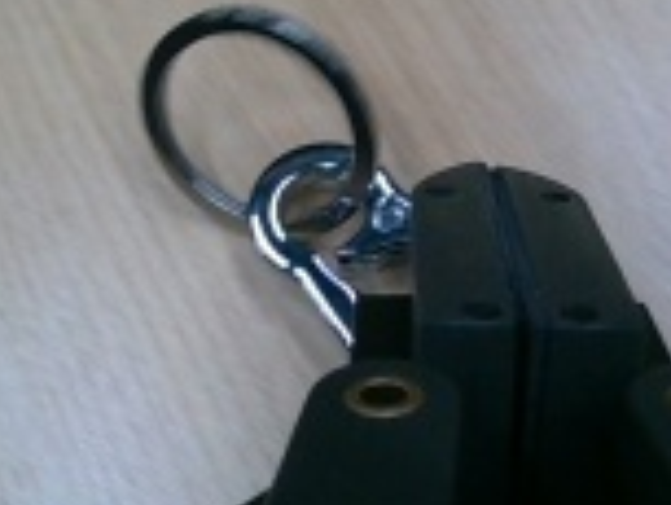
Measured from the camera, the silver clasp at 313,226 is 4.0 in away.
Along the camera's viewing axis, the surface at 89,428 is 4.5 in out.
The surface at 46,186 appears at a camera distance of 5.1 in.
The distance between the lens and the surface at 260,217 is 4.3 in.
